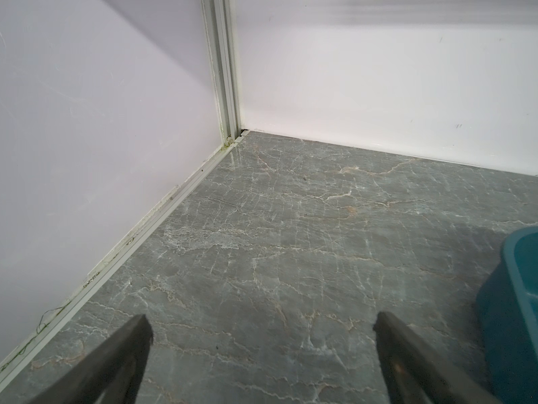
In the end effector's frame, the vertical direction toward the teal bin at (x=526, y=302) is down.
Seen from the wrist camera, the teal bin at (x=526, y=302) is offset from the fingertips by 16.0 centimeters right.
